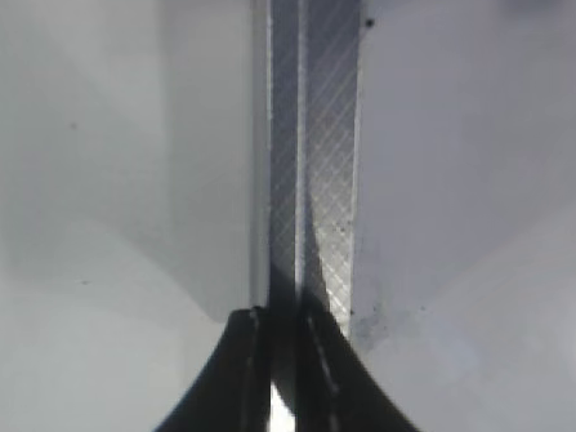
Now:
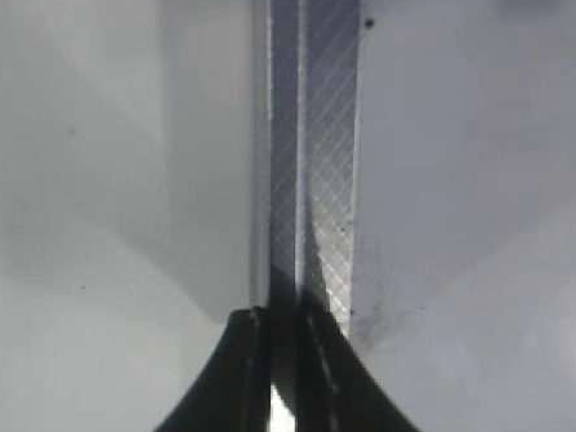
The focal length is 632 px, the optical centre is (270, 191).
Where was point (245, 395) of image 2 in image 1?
on the gripper
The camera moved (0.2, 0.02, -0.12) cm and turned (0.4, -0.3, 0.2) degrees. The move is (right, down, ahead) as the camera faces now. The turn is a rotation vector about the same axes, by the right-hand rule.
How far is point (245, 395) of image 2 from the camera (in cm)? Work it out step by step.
In image 1: it moves with the camera, so can't triangulate
Depth ≈ 8.7 cm
